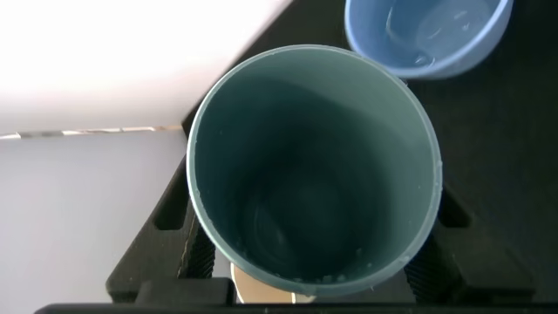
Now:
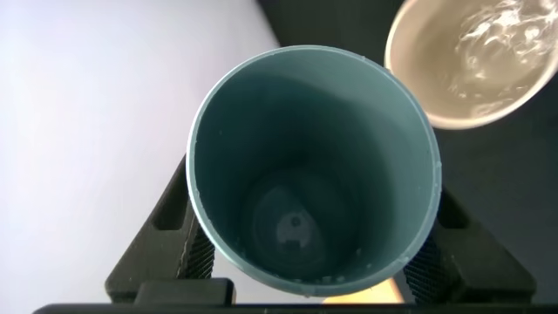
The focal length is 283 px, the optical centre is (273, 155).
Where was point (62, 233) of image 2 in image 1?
out of view
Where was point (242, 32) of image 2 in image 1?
[172, 155]
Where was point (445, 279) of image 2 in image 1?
on the gripper
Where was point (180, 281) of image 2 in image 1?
on the gripper
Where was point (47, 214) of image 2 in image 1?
out of view
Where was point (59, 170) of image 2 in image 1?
out of view
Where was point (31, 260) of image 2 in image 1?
out of view
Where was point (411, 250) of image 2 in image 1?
on the gripper
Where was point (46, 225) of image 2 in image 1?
out of view
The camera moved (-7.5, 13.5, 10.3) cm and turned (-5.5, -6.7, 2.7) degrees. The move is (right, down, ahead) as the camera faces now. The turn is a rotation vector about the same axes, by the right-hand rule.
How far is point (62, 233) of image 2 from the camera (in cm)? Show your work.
In image 1: out of view, so can't triangulate
Depth ≈ 37.5 cm
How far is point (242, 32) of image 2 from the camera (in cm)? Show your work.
In image 1: (172, 155)
Lens distortion: small
Without the rotation = (172, 155) rotated by (5.5, 6.7, -2.7) degrees = (207, 132)
Shift in y = 132 - 32 = 100 px
Pixels from centre = 132 - 155 = -23 px
Depth = (focal length · move down - pixels from centre · move ahead) / shift = (283 · 13.5 - (-23) · 10.3) / 100 = (3820.5 - (-236.9)) / 100 = 4057.4 / 100 = 40.6 cm
